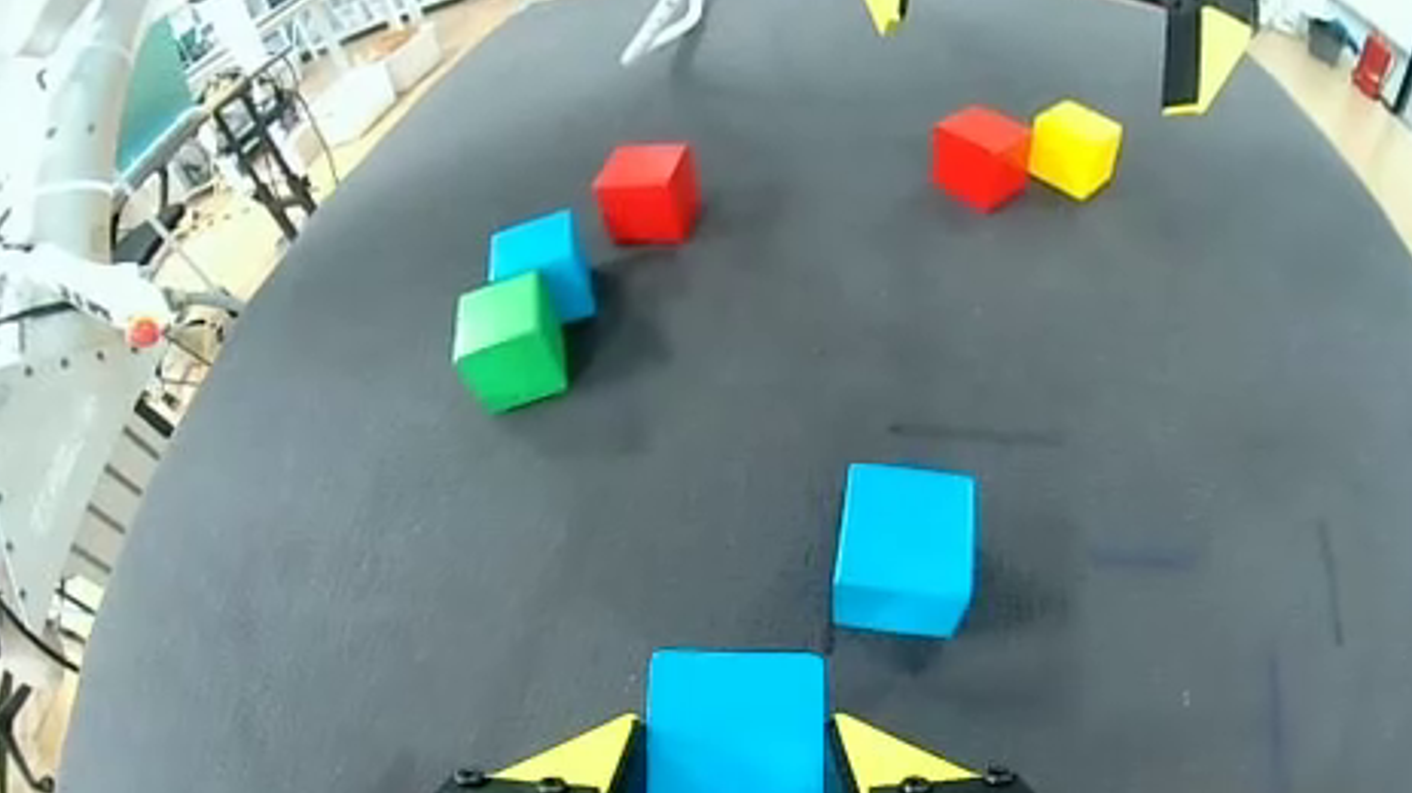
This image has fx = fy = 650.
**If the green cube at pixel column 510, row 358 had to go to where the blue cube at pixel column 904, row 571 is, what would the move be in the camera's left/right, up/down and forward/back directions?**
10.7 cm to the right, 5.8 cm down, 5.5 cm back.

**Assess: is the blue cube at pixel column 904, row 571 narrow enough for a finger spread of 6 cm? Answer yes or no.**
Yes.

**How does the red cube at pixel column 648, row 184 compare with the blue cube at pixel column 904, row 571 in distance from the camera? Answer closer or farther.**
Farther.

**Horizontal direction for moving the green cube at pixel column 510, row 358 to the yellow cube at pixel column 1075, row 144? (left/right)**
Right.

**Does the blue cube at pixel column 904, row 571 need to move down or up in the image so that it reaches the yellow cube at pixel column 1075, row 144?**
Up.

**Getting the blue cube at pixel column 904, row 571 to the red cube at pixel column 648, row 184 means moving it which way on screen, right or left?**
Left.

**In the picture, does the path from the green cube at pixel column 510, row 358 to the red cube at pixel column 648, row 184 go down or up?**
Up.

**Imagine the robot picked up the yellow cube at pixel column 1075, row 144 and placed it at the blue cube at pixel column 904, row 571. Would it have moved the object closer to the camera or farther from the camera?**
Closer.

